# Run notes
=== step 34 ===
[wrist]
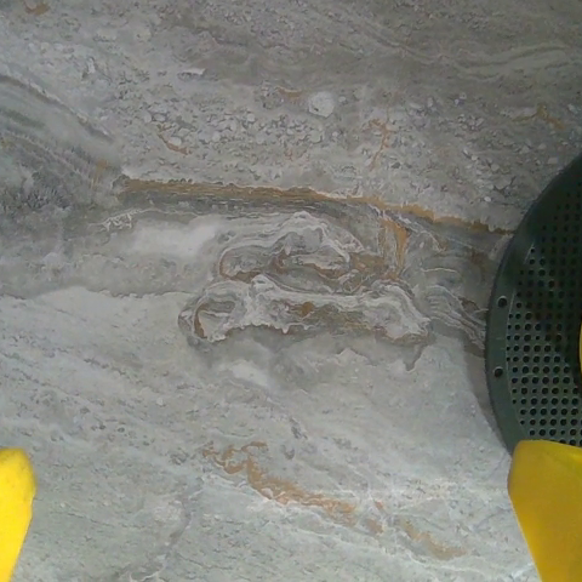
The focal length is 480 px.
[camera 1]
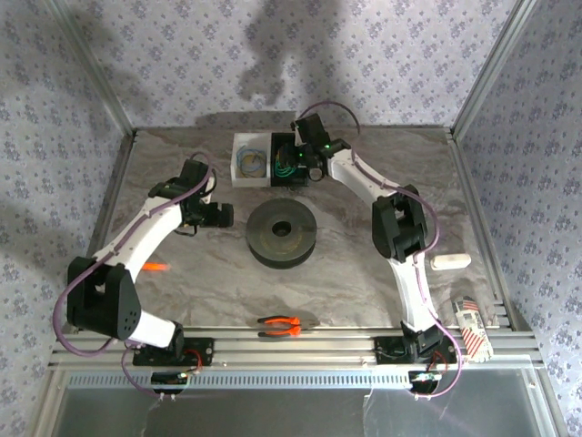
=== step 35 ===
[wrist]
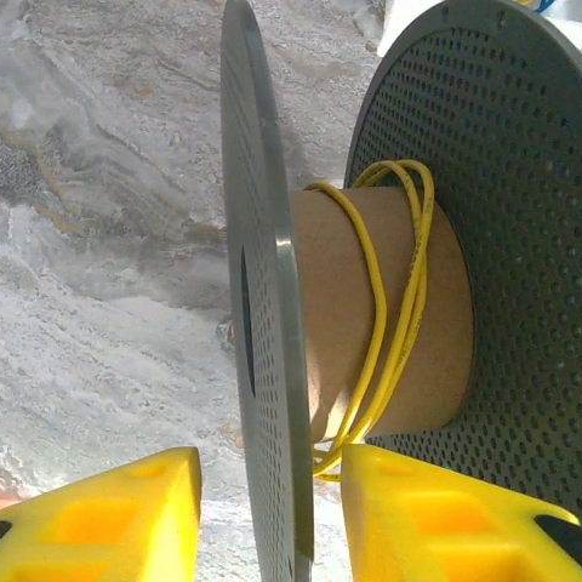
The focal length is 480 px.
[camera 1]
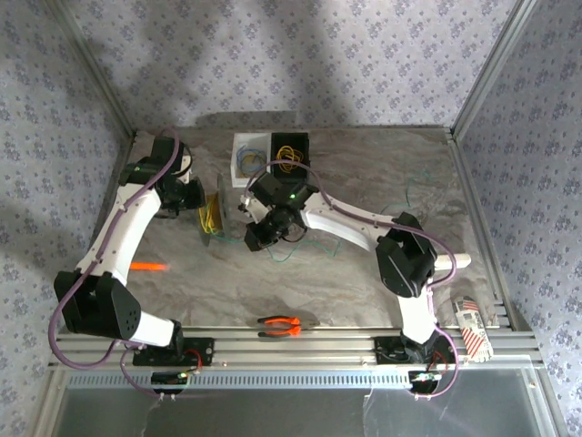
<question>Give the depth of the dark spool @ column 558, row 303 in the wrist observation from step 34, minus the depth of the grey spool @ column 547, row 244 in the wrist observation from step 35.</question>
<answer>9.5cm</answer>
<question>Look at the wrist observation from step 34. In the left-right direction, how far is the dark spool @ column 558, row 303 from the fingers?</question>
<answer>12.3cm right</answer>
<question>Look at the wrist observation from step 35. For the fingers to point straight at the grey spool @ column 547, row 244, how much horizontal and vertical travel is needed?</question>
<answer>6.1cm right, 3.6cm up</answer>
